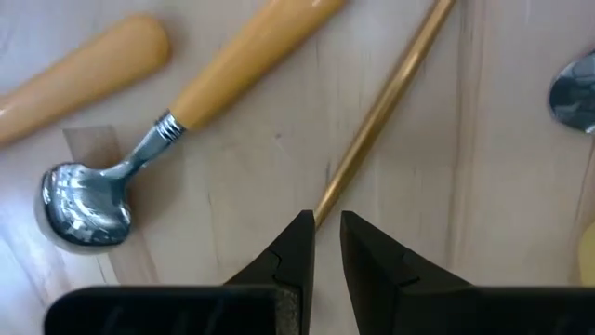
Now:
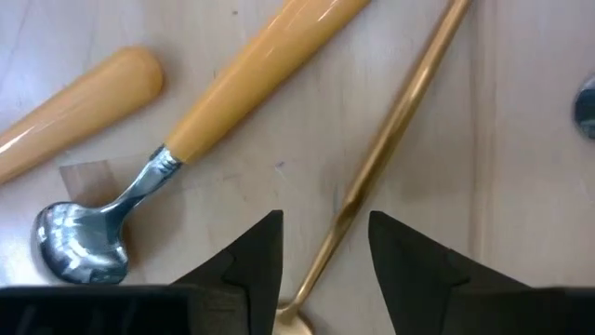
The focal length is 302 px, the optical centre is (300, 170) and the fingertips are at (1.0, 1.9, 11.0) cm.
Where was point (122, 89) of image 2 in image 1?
[130, 55]
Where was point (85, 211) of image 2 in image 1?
[90, 173]
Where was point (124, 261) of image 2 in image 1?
[127, 223]
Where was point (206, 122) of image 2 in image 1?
[210, 91]
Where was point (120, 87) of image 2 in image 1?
[128, 52]
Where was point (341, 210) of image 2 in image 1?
[333, 181]
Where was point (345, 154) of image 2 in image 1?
[339, 128]
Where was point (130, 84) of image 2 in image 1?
[138, 50]
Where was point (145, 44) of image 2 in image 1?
[153, 11]
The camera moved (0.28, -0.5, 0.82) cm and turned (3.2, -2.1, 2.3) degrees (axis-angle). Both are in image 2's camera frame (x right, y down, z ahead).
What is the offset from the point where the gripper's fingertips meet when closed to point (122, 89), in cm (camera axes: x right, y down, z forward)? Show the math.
In image 1: (130, 55)
Lens distortion: small
Corrected for the turn = (130, 55) rotated by (-3.2, 2.1, -2.3) degrees = (143, 82)
Disparity in x = 143 − 122 = 21 px
Pixels from centre = 143 − 300 = -157 px
Depth = (focal length × move right − pixels from centre × move ahead) ÷ disparity = (302 × 0.28 − (-157) × 0.82) ÷ 21 = (84.56 − (-128.74)) ÷ 21 = 213.3 ÷ 21 = 10.2 cm
Right of the camera = (x − centre x) × depth ÷ focal length = (122 − 300) × 10.2 ÷ 302 = -6.0 cm
Down from the camera = (y − centre y) × depth ÷ focal length = (89 − 170) × 10.2 ÷ 302 = -2.7 cm
Offset = (right, down, depth) − fingertips = (-6.0, -2.7, 10.2) − (1.0, 1.9, 11.0) = (-7.0, -4.6, -0.8) cm
Would the fingertips close on that exact spot? no
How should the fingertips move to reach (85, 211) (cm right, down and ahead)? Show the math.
In image 1: (90, 173)
Lens distortion: small
Corrected for the turn = (90, 173) rotated by (-3.2, 2.1, -2.3) degrees = (106, 198)
Disparity in x = 106 − 85 = 21 px
Pixels from centre = 106 − 300 = -194 px
Depth = (focal length × move right − pixels from centre × move ahead) ÷ disparity = (302 × 0.28 − (-194) × 0.82) ÷ 21 = (84.56 − (-159.08)) ÷ 21 = 243.64 ÷ 21 = 11.6 cm
Right of the camera = (x − centre x) × depth ÷ focal length = (85 − 300) × 11.6 ÷ 302 = -8.3 cm
Down from the camera = (y − centre y) × depth ÷ focal length = (211 − 170) × 11.6 ÷ 302 = 1.6 cm
Offset = (right, down, depth) − fingertips = (-8.3, 1.6, 11.6) − (1.0, 1.9, 11.0) = (-9.3, -0.3, 0.6) cm
Would the fingertips close on that exact spot? no
